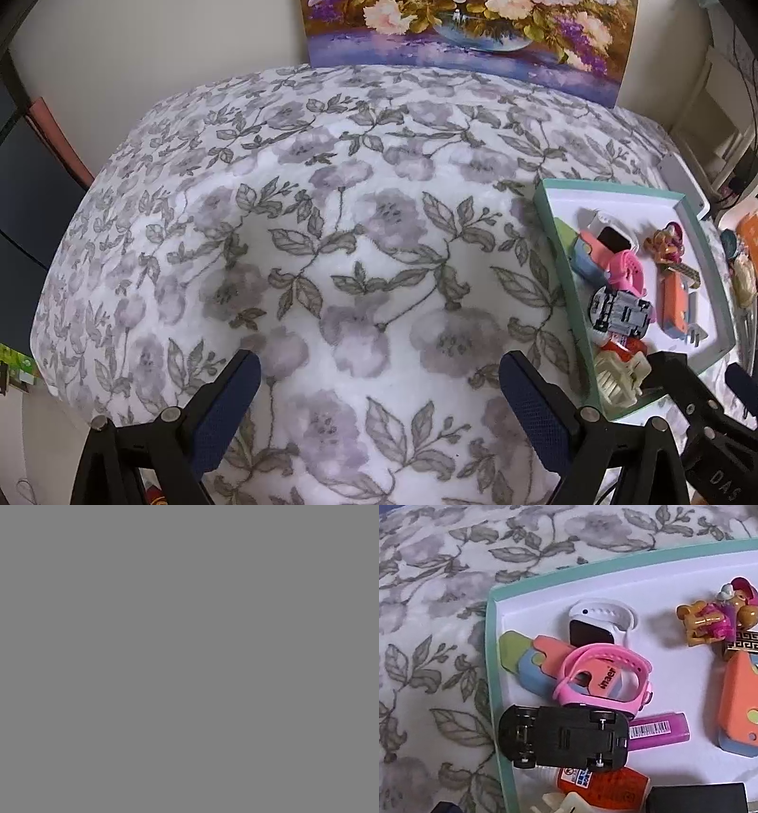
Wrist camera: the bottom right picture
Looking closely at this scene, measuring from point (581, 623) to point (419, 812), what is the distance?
17.6 centimetres

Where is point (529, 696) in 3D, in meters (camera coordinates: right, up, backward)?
(-0.028, -0.026, -0.252)

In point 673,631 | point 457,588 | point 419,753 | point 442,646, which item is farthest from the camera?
point 457,588

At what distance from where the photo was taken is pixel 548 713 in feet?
0.635

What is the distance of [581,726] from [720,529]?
11.28 inches

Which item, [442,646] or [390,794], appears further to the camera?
[442,646]

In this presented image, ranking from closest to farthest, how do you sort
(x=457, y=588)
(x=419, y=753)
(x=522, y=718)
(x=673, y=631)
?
(x=522, y=718) → (x=419, y=753) → (x=673, y=631) → (x=457, y=588)

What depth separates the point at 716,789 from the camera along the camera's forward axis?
0.521 feet

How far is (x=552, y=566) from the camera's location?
337mm

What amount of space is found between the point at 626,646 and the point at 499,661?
0.311ft

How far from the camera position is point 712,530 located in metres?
0.344

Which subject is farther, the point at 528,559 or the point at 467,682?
the point at 528,559

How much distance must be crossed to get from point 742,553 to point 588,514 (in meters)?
0.179

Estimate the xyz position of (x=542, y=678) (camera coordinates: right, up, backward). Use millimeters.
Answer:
(-18, -13, -237)

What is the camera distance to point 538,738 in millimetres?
192

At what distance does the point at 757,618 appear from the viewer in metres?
0.227

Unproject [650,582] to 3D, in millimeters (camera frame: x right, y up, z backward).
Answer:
(71, 69, -302)

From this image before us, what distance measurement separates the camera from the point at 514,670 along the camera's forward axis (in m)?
0.255

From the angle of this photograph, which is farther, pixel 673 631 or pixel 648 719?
pixel 673 631

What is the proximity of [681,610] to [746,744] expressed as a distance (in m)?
0.099

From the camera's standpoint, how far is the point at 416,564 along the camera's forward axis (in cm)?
38.3

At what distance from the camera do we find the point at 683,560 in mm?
295

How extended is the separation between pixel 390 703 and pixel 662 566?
0.264 m
